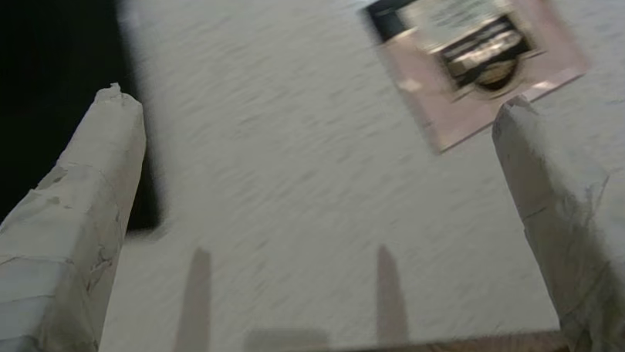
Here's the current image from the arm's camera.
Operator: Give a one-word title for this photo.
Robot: Gripper
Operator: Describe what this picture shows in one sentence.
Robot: Two gripper fingers wrapped in pale material are spread open above a whitish surface, with a blurry pink packet with a dark label at the upper right and a black object at the left.
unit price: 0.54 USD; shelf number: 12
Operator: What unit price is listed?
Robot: The unit price listed is 0.54 USD.
Operator: Estimate depth: the spot at x=17, y=189. Use mm. Reply in plain English.
Robot: Close to 282 mm.
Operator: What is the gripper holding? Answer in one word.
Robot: Nothing
Operator: I'd like the distance from the camera to the pink-beige tea sachet at x=473, y=35. Use mm. Reply in plain English.
Robot: It's roughly 272 mm from the lens.
